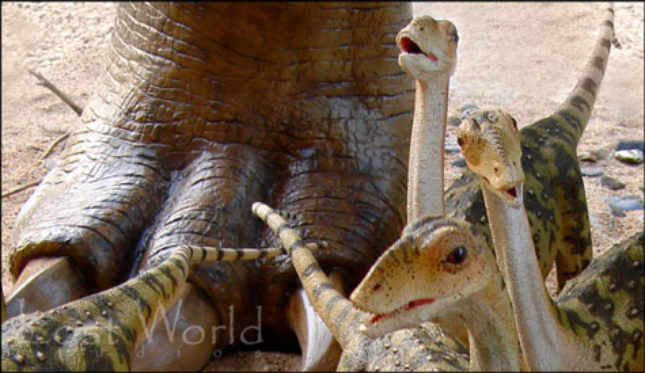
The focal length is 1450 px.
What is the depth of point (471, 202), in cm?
247.0
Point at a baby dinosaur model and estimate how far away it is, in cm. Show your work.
Location: (429, 110)
Edge pixels: (424, 213), (429, 18)
Size in the image = √((429 - 424)² + (213 - 18)²) = 195 px
Physical size ≈ 28.0 cm
Depth = focal length × physical size / size in the image = 1450 × 28.0 / 195 = 208.2 cm
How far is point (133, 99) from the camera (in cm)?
283.8
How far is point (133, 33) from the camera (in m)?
2.87
